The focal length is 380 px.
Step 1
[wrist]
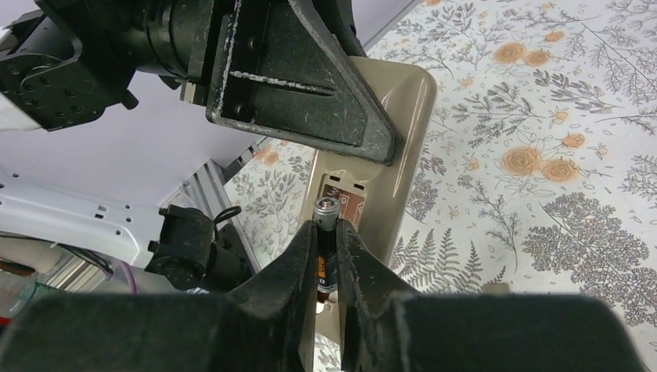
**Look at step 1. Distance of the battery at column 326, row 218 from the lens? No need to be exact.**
Roughly 14 cm.

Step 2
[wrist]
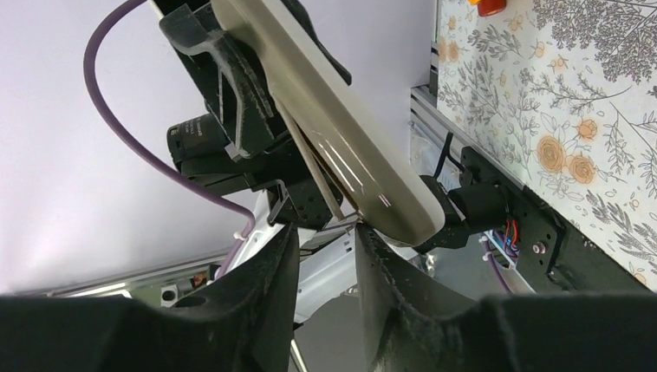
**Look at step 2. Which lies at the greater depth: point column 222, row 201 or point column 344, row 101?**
Point column 222, row 201.

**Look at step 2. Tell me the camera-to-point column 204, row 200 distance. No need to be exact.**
Roughly 75 cm.

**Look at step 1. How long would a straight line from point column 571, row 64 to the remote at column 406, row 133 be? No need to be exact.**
Roughly 41 cm.

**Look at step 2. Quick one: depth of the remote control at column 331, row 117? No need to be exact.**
Roughly 13 cm.

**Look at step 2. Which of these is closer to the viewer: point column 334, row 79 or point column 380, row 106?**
Point column 334, row 79.

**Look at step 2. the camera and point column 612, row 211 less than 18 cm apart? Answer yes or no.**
No.

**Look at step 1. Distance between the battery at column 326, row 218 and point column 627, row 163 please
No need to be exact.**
Roughly 36 cm.

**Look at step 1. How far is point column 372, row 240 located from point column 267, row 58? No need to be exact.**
Roughly 10 cm.

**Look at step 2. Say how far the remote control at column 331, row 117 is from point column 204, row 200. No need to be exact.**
Roughly 68 cm.

